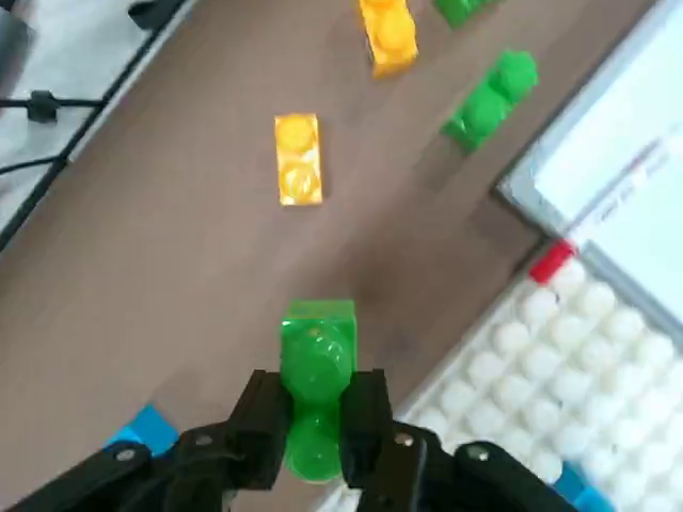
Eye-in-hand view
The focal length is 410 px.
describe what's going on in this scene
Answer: A black two-finger gripper is holding a green toy brick above a brown surface. More green and yellow-orange bricks lie beyond it, with a white studded plate and a grey-framed white panel on the right. Part of a pale area with black rods and a dark edge shows at the top left.
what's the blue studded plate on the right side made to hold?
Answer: The studded plate on the right is white, not blue, and it looks like a base for toy bricks.
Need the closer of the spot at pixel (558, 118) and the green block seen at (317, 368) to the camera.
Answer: The green block seen at (317, 368).
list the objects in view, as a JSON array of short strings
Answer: ["green toy bricks", "yellow-orange toy bricks", "white studded baseplate", "whiteboard-like panel with grey frame", "white marker-like stick with red end", "black gripper fingers", "blue pieces by the gripper fingers", "brown tabletop"]
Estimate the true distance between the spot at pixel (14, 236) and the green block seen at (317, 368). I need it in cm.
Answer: 35.0cm.
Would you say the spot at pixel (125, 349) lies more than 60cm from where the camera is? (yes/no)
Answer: No.
